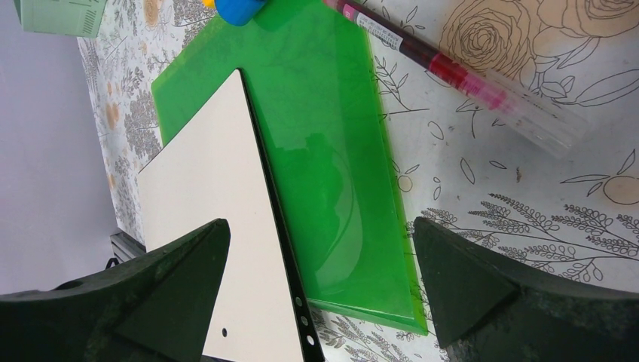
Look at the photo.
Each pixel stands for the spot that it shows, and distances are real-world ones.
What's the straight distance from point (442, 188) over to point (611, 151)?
6.6 centimeters

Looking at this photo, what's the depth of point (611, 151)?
11.6 centimeters

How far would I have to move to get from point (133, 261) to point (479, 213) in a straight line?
14.3 centimeters

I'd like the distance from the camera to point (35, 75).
63.2 centimeters

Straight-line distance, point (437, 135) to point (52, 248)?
83.4 centimeters

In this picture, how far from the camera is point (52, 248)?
68.3 centimeters

